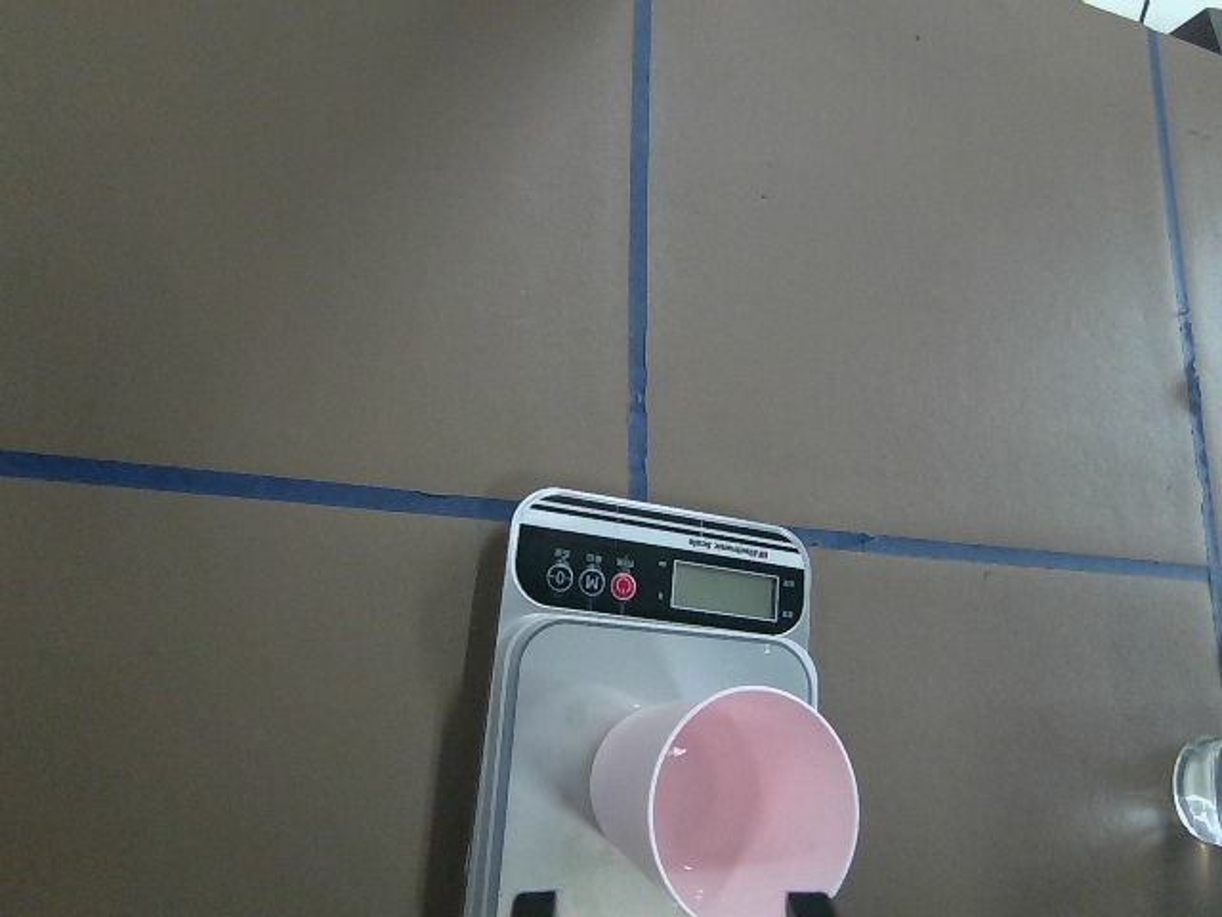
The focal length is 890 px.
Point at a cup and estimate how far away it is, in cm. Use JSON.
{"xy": [722, 791], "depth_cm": 35.2}
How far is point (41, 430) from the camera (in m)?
0.337
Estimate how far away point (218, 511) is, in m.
0.354
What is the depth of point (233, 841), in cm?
33.3
